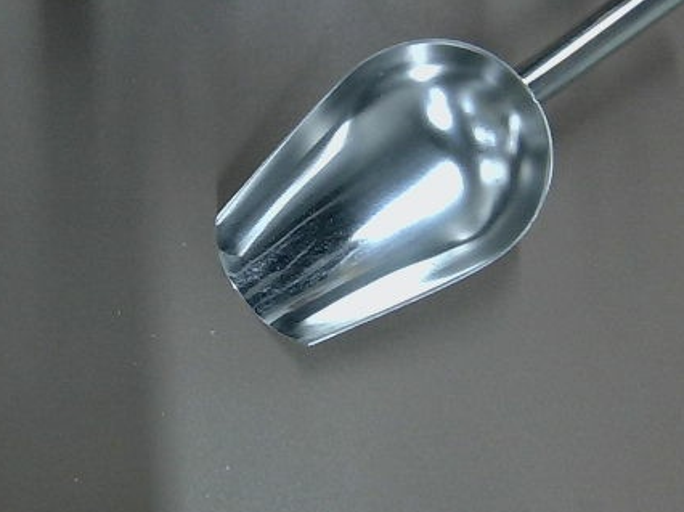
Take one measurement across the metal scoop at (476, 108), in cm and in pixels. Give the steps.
True size ≈ 7.9 cm
Edge pixels: (411, 42), (549, 181)
Apparent size = √((549 - 411)² + (181 - 42)²) = 196 px
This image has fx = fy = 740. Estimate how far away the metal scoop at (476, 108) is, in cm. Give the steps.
Depth = focal length × true size / apparent size = 740 × 7.9 / 196 = 29.8 cm
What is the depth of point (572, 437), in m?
0.34
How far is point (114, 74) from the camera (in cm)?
33.7
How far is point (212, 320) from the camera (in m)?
0.34
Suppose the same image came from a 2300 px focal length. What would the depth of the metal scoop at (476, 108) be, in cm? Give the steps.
Depth = focal length × true size / apparent size = 2300 × 7.9 / 196 = 92.7 cm
